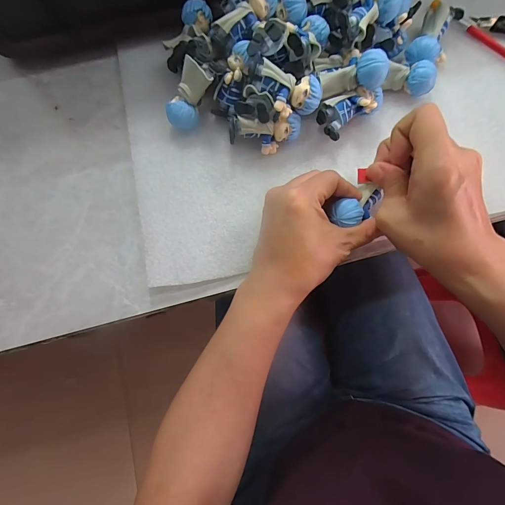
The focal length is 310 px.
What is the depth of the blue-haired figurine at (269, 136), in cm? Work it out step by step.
Opposite edges: (229, 136), (299, 132)
Actual span ≈ 6.1 cm
Span in pixels = sqrt((299 - 229)^2 + (136 - 132)^2) = 70 px
Depth = focal length * actual span / span in pixels = 310 * 6.1 / 70 = 27.0 cm
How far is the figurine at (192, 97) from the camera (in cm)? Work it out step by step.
Opposite edges: (200, 66), (176, 129)
Actual span ≈ 5.8 cm
Span in pixels = sqrt((200 - 176)^2 + (129 - 66)^2) = 67 px
Depth = focal length * actual span / span in pixels = 310 * 5.8 / 67 = 26.8 cm
